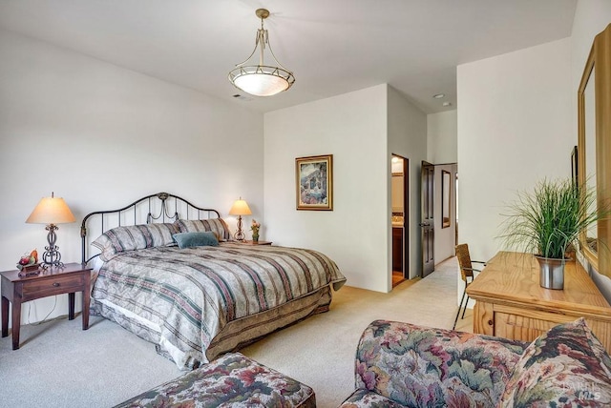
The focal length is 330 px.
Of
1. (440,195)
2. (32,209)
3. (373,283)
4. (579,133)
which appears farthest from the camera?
(440,195)

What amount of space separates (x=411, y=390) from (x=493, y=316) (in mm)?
794

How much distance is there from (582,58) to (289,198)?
4.26 metres

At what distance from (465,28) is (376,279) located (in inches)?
131

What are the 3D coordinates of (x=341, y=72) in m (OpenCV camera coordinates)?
(0.47, -1.73, 4.28)

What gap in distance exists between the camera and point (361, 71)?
13.8ft

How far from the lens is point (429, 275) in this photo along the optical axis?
5.93 meters

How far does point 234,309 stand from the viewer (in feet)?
8.52

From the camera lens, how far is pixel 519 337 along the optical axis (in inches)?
70.0

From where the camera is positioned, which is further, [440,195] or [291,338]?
[440,195]

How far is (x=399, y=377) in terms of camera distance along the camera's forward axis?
139 centimetres

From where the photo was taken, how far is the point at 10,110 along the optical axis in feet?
10.8

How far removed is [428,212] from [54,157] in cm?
569

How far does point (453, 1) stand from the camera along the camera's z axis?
2.74 metres

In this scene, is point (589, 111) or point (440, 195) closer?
point (589, 111)

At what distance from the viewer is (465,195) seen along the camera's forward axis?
13.2ft

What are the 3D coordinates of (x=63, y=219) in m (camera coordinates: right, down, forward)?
(-2.38, 0.16, 3.20)

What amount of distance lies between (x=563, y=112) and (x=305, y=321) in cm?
352

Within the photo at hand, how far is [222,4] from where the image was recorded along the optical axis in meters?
2.77

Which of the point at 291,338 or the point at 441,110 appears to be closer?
the point at 291,338

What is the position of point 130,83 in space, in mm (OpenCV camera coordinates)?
(-2267, -1562, 4207)

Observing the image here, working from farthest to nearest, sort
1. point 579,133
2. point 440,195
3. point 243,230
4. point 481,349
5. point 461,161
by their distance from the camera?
point 440,195
point 243,230
point 461,161
point 579,133
point 481,349

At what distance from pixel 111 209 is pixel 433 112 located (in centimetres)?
550
